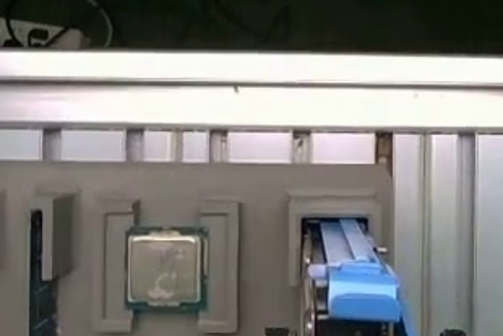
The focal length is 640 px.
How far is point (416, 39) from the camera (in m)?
1.144
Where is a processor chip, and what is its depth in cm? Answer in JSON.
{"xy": [163, 270], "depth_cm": 28.8}
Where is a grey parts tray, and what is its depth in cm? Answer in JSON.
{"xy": [255, 197], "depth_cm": 30.2}
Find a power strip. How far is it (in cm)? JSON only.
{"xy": [20, 28], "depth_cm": 110.9}
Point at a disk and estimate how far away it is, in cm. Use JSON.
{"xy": [361, 292], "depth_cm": 14.8}
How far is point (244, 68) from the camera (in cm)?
31.0
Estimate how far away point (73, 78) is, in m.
0.307
